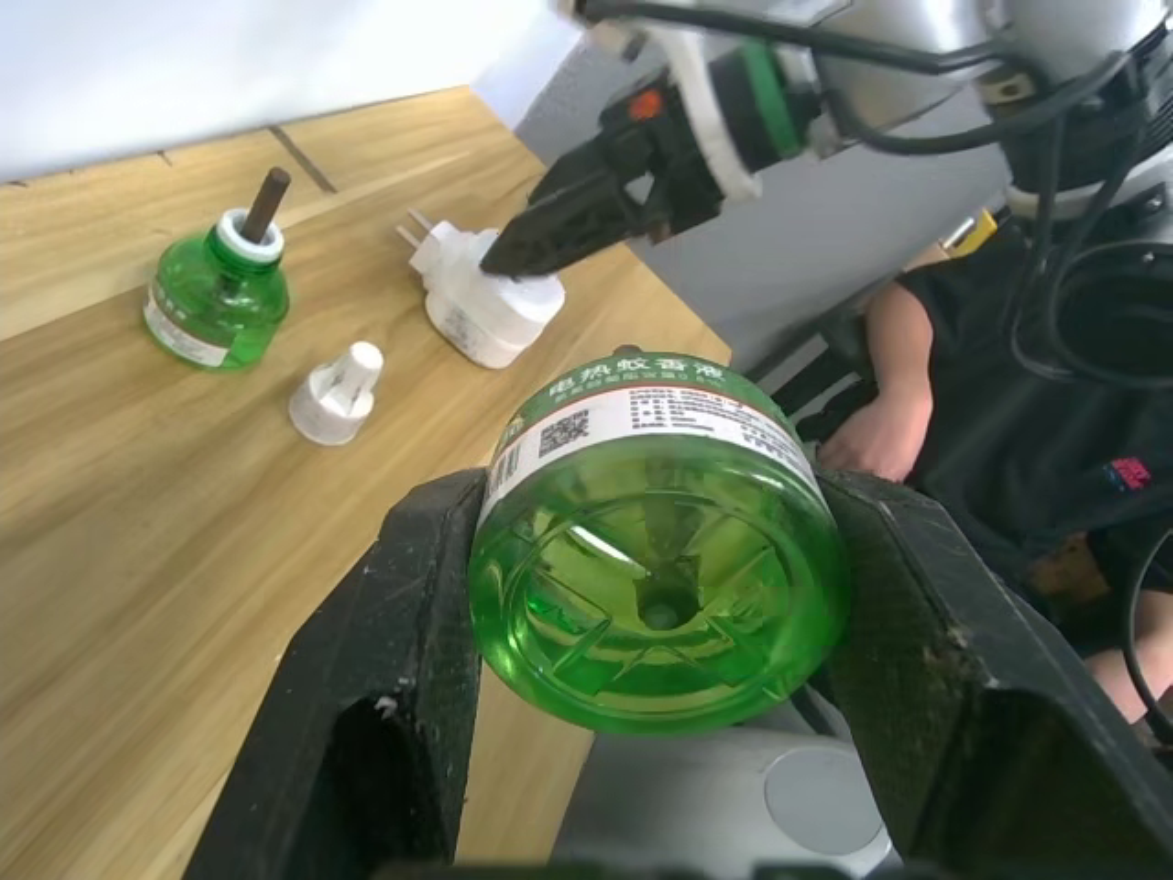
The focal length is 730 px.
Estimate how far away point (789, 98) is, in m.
0.26
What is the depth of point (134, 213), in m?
0.28
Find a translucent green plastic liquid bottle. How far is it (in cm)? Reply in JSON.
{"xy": [658, 532], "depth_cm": 7.9}
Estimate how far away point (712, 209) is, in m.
0.30
